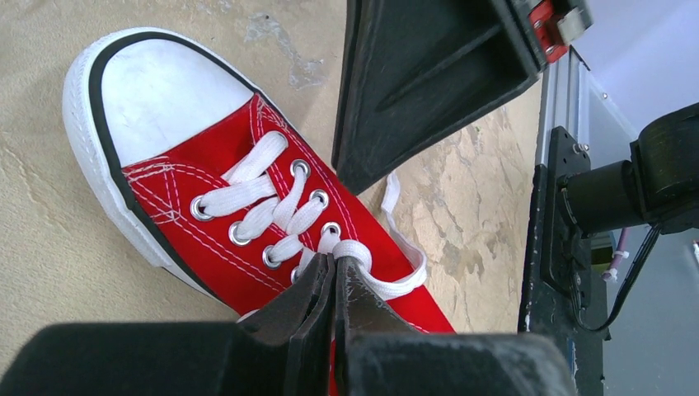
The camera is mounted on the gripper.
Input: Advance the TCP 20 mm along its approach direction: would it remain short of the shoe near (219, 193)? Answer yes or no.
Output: no
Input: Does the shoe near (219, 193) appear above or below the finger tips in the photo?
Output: The shoe near (219, 193) appears above the finger tips in the photo.
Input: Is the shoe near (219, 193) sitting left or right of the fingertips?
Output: I'm going with left.
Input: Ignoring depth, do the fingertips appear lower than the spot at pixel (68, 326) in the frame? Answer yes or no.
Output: No.
